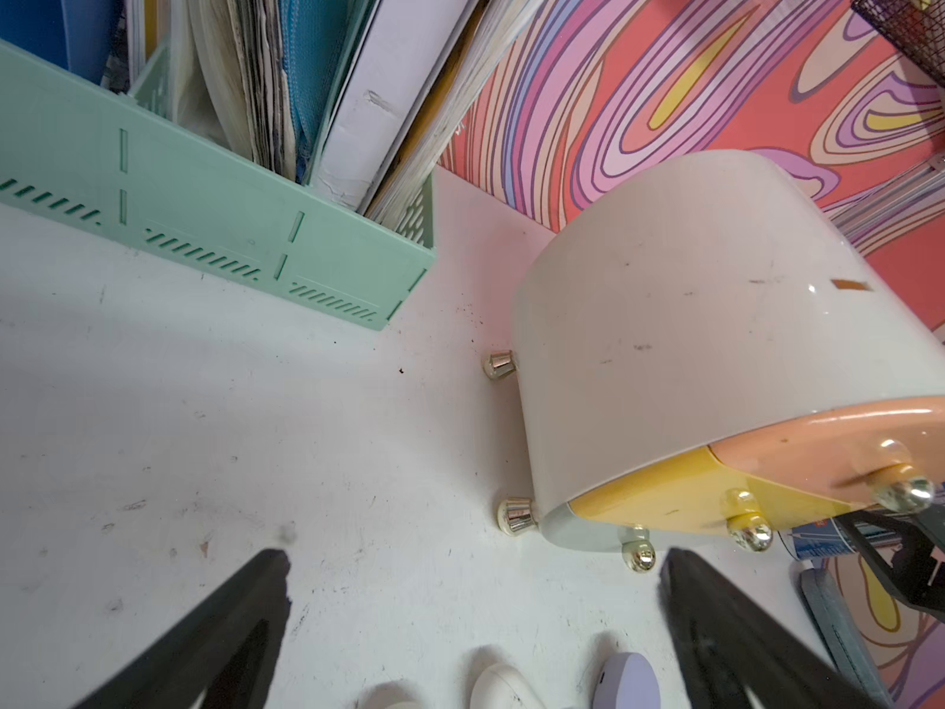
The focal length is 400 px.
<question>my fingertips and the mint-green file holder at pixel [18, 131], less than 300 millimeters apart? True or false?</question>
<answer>True.</answer>
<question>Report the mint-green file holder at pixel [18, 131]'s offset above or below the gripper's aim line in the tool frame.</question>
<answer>89 millimeters up.</answer>
